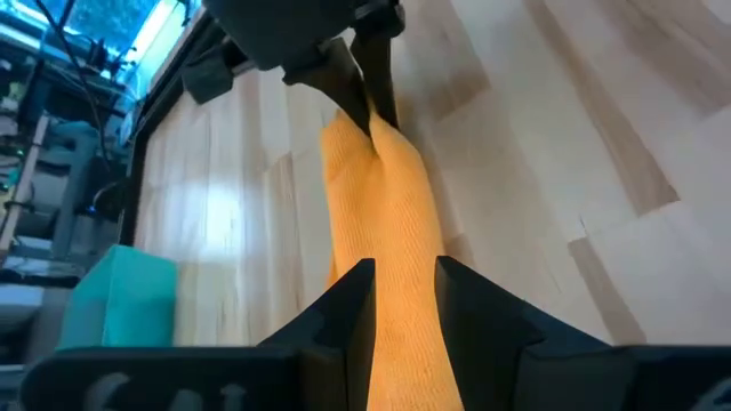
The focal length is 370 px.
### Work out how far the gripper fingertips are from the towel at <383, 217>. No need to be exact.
Approximately 11 centimeters

